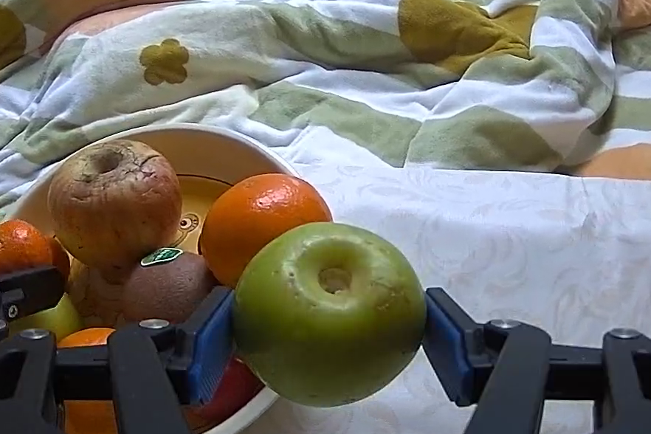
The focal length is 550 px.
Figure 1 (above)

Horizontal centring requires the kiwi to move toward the right.
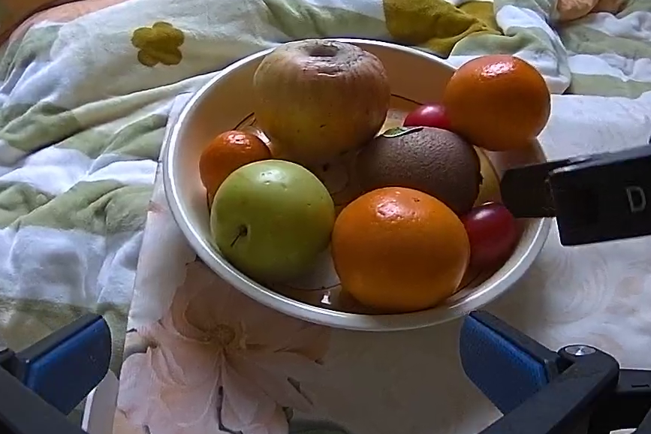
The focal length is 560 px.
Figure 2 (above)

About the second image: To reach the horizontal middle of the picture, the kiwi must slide left.
